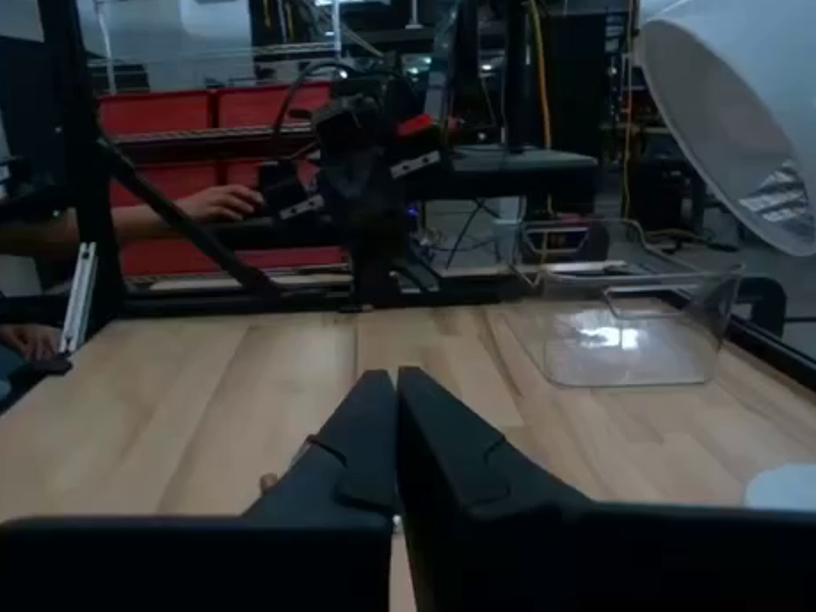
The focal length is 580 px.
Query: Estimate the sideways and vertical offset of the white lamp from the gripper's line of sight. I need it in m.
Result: 0.156 meters to the right, then 0.065 meters up
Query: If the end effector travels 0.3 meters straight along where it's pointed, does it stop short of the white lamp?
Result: No
